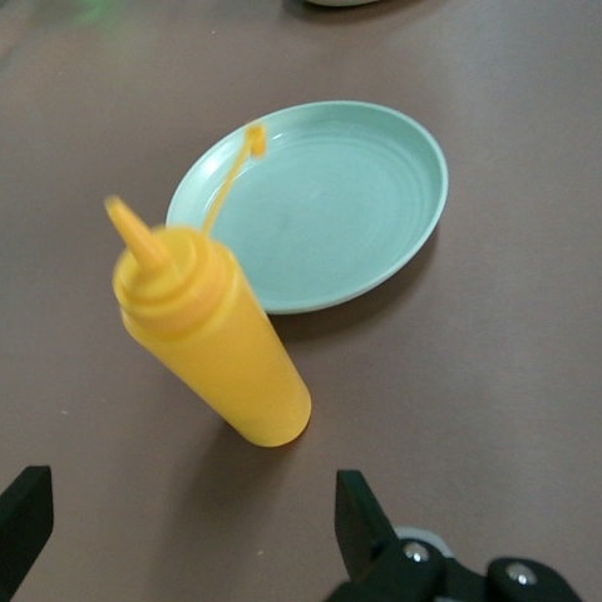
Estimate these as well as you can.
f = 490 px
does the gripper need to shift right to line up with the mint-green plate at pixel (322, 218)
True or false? True
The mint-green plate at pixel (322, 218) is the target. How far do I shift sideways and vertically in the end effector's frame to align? To line the gripper up with the mint-green plate at pixel (322, 218) in its own frame, it should move 7.9 centimeters to the right and 9.8 centimeters up.
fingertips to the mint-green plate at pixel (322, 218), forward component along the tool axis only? 19.4 centimeters more.
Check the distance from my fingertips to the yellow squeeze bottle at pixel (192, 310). About 5.7 centimeters.
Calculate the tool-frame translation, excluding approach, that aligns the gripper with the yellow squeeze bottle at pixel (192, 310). Move the gripper 0.2 centimeters to the left and 5.7 centimeters up.
